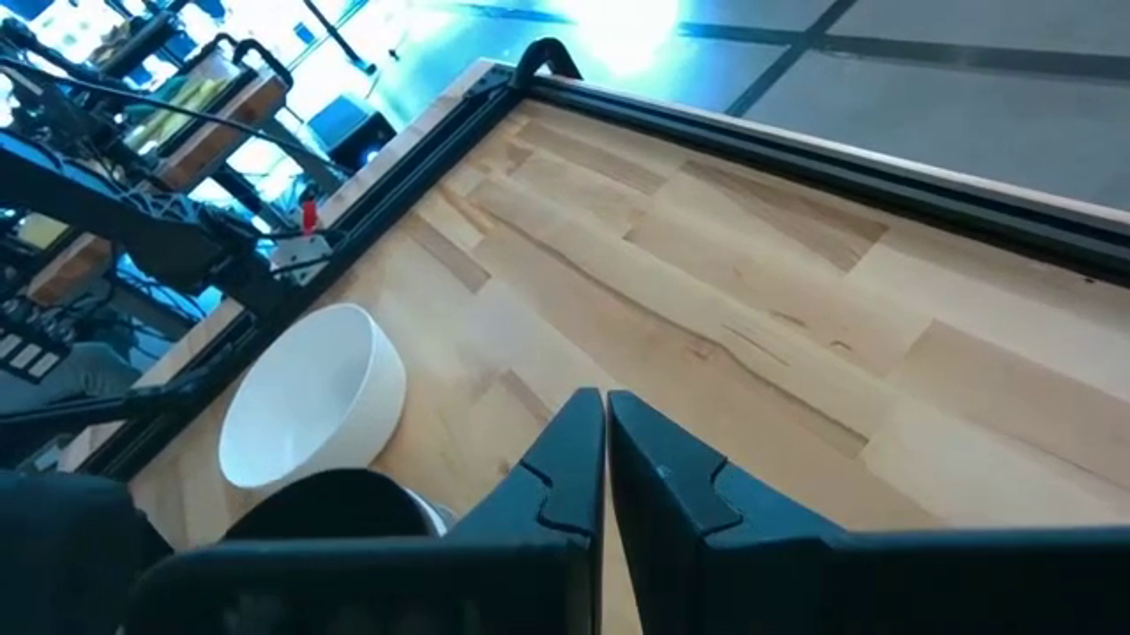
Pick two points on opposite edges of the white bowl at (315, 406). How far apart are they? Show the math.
True size ≈ 14.7 cm
Edges: (239, 486), (386, 338)
Size in the image = √((386 - 239)² + (486 - 338)²) = 209 px
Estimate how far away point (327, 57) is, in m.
4.028
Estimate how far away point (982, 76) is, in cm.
143.0
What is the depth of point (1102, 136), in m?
1.187
